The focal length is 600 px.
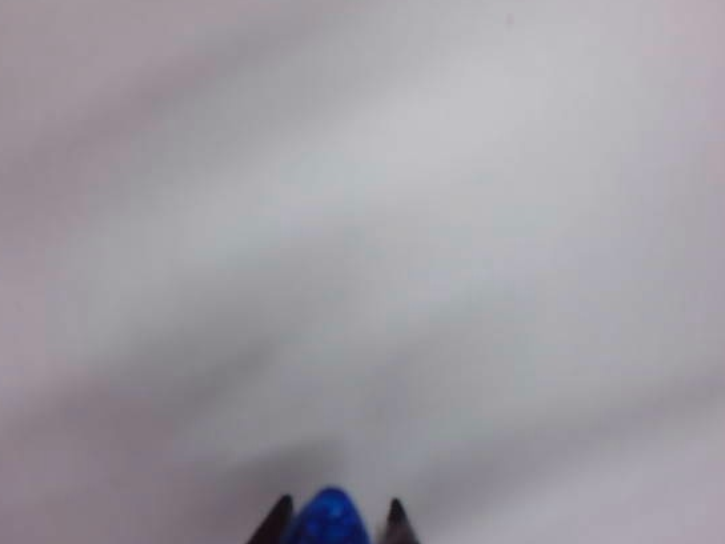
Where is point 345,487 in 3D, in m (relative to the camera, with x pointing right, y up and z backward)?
(-0.003, -0.045, -0.126)

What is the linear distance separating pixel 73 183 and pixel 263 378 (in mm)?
47

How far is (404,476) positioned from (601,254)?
0.201 feet

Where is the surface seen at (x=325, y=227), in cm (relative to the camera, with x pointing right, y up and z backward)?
(-0.7, 0.8, -10.9)

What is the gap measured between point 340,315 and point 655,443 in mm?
77

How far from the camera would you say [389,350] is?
0.386ft

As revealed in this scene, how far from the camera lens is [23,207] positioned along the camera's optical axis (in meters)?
0.103

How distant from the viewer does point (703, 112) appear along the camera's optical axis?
109 millimetres

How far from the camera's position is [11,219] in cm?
10.4

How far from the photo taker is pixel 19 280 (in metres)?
0.107

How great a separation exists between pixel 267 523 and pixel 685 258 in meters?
0.092

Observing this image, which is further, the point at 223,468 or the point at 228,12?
the point at 223,468

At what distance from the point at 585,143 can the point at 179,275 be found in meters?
0.077

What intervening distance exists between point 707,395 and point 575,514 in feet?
0.129

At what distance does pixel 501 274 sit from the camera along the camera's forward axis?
0.377 ft

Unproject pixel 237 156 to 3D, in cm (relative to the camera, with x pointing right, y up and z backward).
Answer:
(-2.1, 1.9, -10.4)

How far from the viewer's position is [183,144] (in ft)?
0.336

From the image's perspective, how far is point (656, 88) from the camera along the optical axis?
107 mm

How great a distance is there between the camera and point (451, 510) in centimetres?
13.1
